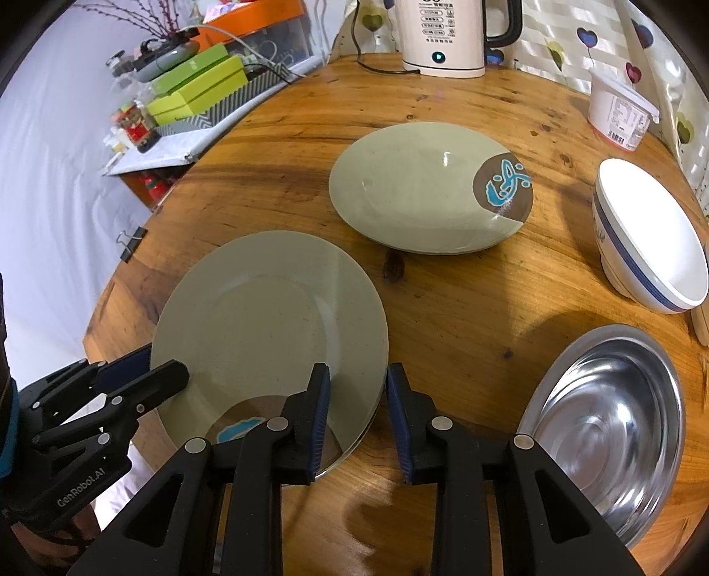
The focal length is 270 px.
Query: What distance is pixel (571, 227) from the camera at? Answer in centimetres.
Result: Its depth is about 15.2 cm.
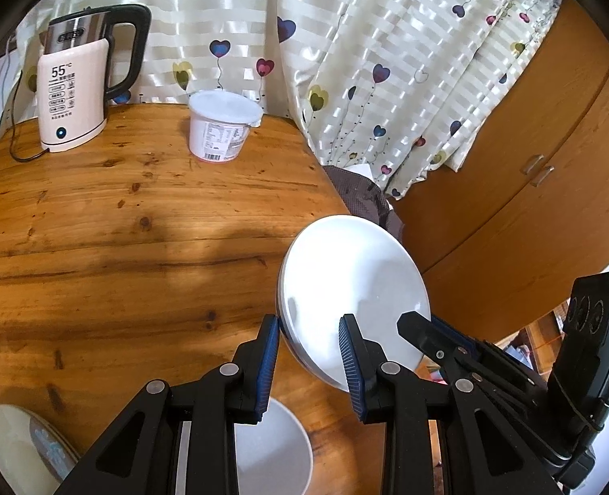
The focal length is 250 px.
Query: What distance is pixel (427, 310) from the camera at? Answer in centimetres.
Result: Its depth is about 15.7 cm.
